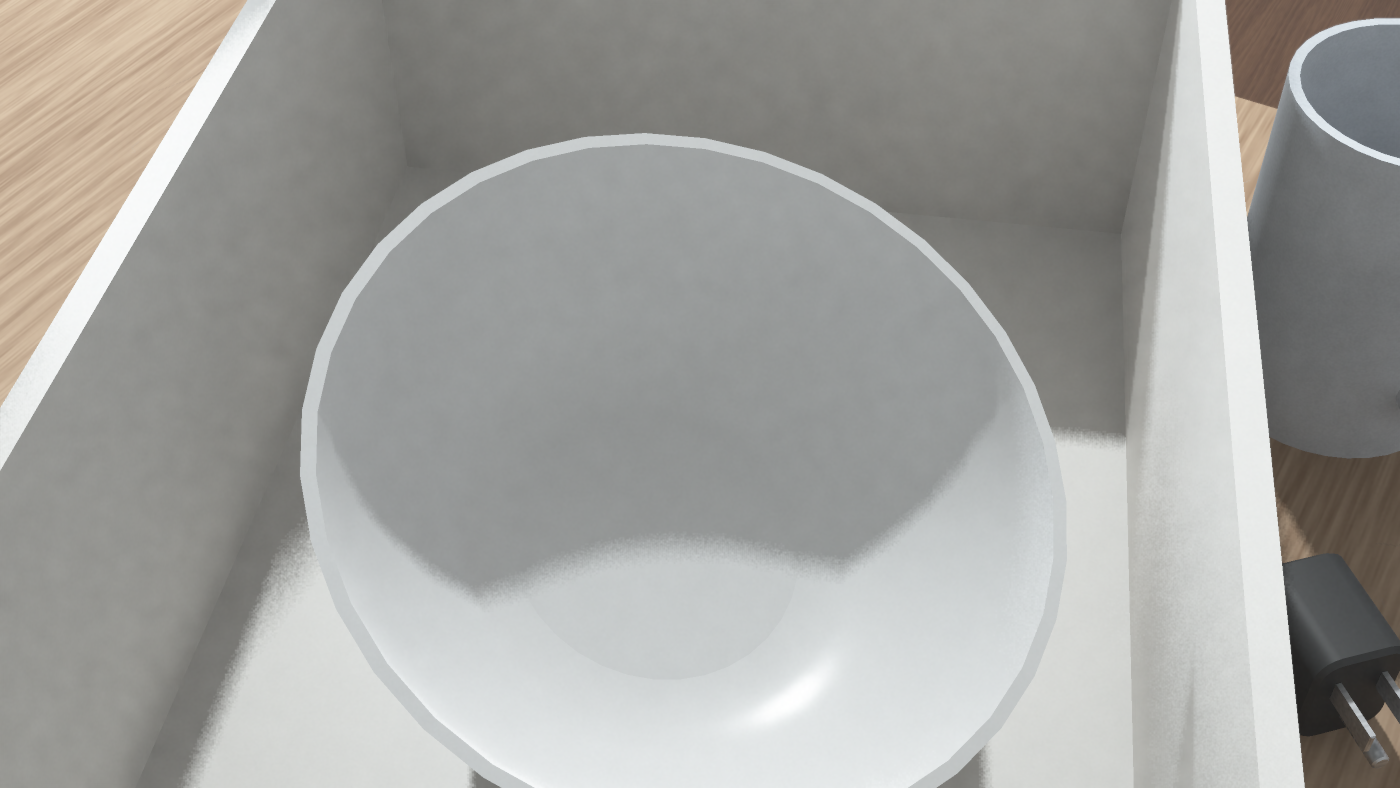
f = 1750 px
Depth comparison of the spot at pixel 577,83 and the charger seen at 1339,652: the farther is the spot at pixel 577,83.
The depth of the bowl seen at 681,478 is 40.4 cm.
Along the camera's viewing axis, the spot at pixel 502,74 is 57.6 cm out.
The distance between the lens and the spot at pixel 1051,494 is 37.7 cm.
